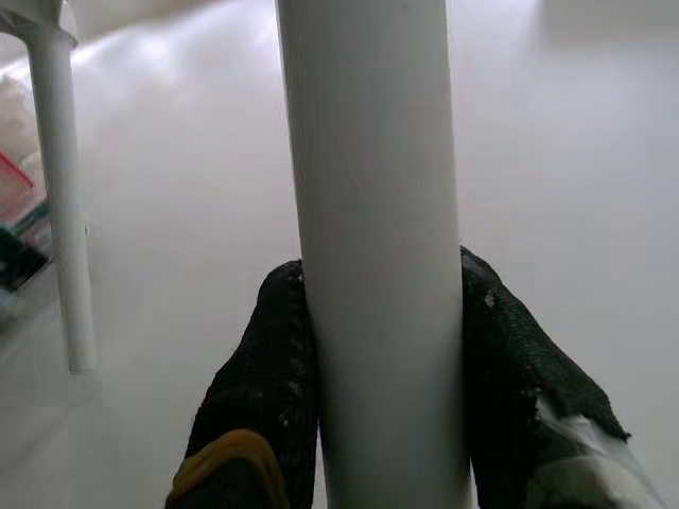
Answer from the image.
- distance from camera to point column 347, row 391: 0.07 m
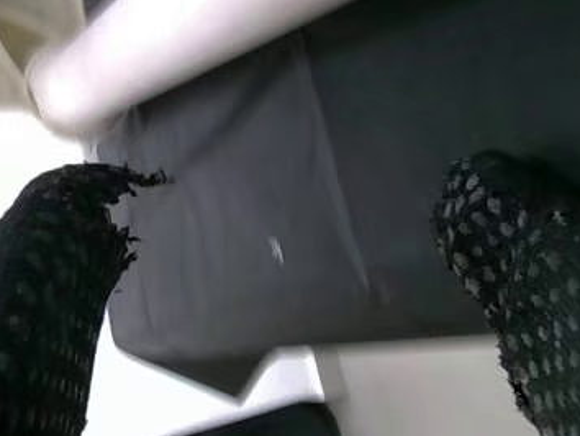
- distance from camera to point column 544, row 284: 0.08 m
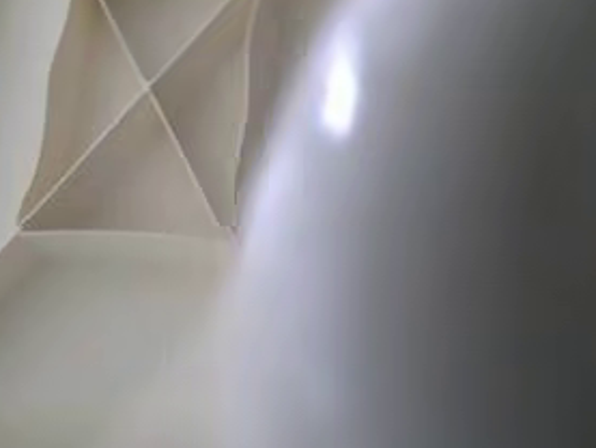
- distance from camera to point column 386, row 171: 0.14 m
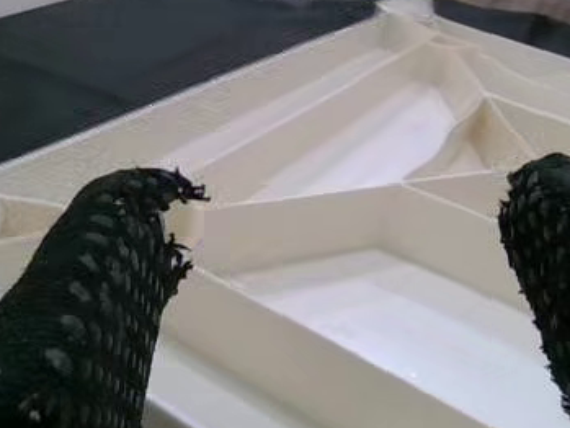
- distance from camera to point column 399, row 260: 0.28 m
